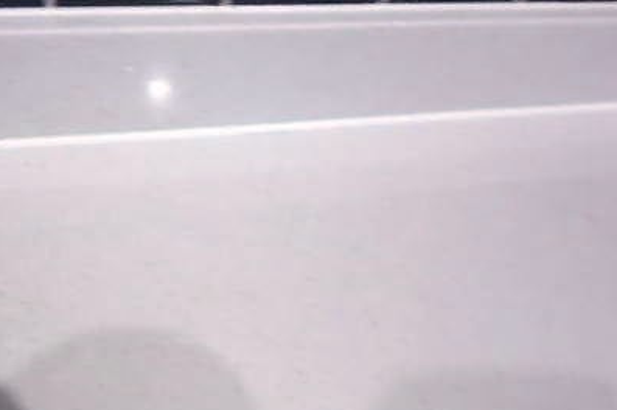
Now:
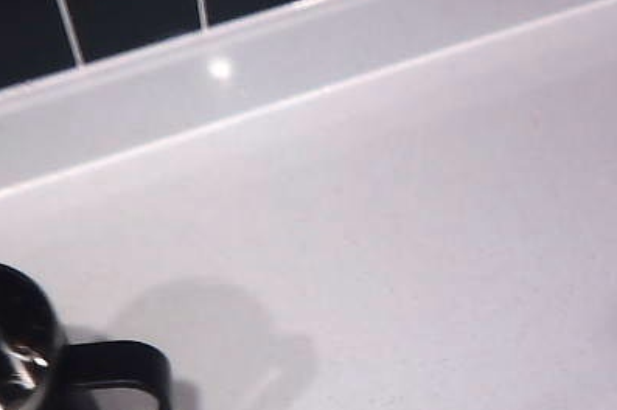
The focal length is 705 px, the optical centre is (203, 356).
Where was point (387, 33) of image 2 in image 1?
[434, 70]
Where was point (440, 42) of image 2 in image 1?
[485, 98]
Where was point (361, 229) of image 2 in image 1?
[384, 306]
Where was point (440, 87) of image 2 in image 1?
[481, 151]
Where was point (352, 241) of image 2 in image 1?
[372, 320]
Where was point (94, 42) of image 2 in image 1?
out of view
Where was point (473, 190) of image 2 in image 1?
[523, 285]
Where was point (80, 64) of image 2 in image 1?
out of view
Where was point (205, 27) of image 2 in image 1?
out of view
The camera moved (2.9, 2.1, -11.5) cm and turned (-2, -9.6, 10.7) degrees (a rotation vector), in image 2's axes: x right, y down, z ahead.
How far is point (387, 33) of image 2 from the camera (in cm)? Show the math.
Match in image 1: (434, 70)
Lens distortion: small
With the camera's turn undone = (434, 70) rotated by (2, 9.6, -10.7) degrees = (512, -32)
Disparity in x = 512 - 387 = 125 px
Pixels from centre = 512 - 203 = 309 px
Depth = (focal length × move right - pixels from centre × move ahead) / disparity = (705 × 2.9 - 309 × (-11.5)) / 125 = (2044.5 - (-3553.5)) / 125 = 5598 / 125 = 44.8 cm
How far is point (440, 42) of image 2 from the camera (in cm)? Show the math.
Match in image 1: (485, 98)
Lens distortion: small
With the camera's turn undone = (485, 98) rotated by (2, 9.6, -10.7) degrees = (576, -17)
Disparity in x = 576 - 440 = 136 px
Pixels from centre = 576 - 203 = 373 px
Depth = (focal length × move right - pixels from centre × move ahead) / disparity = (705 × 2.9 - 373 × (-11.5)) / 136 = (2044.5 - (-4289.5)) / 136 = 6334 / 136 = 46.6 cm
